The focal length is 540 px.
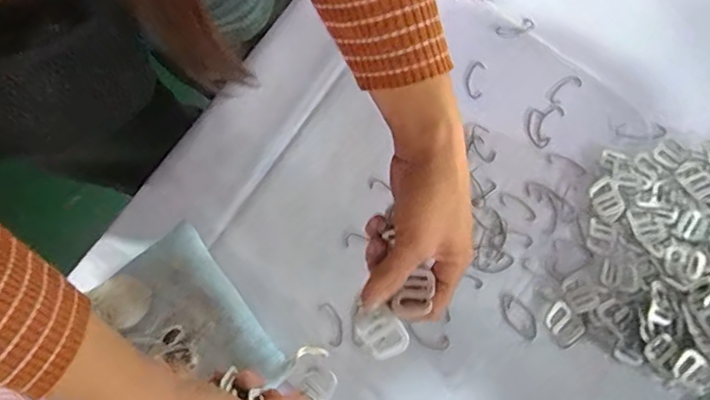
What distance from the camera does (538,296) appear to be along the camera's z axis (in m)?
0.481

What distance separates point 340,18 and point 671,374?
1.305 ft

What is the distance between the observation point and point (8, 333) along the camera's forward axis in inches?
10.95

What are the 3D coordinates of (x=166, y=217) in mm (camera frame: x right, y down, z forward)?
(-177, 16, 502)

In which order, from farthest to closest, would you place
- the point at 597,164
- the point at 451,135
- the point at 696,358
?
the point at 597,164 > the point at 696,358 > the point at 451,135

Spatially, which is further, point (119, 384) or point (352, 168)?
point (352, 168)

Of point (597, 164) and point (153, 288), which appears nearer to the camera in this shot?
point (153, 288)

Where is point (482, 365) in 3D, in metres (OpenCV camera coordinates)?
(0.112, 0.144, 0.468)

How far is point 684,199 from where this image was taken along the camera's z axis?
19.23 inches

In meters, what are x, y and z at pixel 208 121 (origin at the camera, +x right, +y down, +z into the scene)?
(-0.142, -0.076, 0.520)

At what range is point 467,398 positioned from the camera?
1.513 feet

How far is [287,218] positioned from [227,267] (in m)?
0.071

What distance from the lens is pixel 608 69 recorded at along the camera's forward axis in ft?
1.726

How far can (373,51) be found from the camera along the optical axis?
0.307m

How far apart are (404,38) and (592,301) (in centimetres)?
31.1

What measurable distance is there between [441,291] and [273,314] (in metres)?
0.189

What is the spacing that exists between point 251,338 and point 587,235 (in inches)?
12.36

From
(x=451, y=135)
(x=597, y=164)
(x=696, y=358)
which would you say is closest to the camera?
(x=451, y=135)

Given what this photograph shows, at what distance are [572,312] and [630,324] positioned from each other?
48 mm

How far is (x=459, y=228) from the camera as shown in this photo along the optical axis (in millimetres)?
328

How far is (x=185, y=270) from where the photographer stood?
458 millimetres

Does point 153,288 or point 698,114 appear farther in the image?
point 698,114

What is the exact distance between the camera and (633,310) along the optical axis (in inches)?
18.37
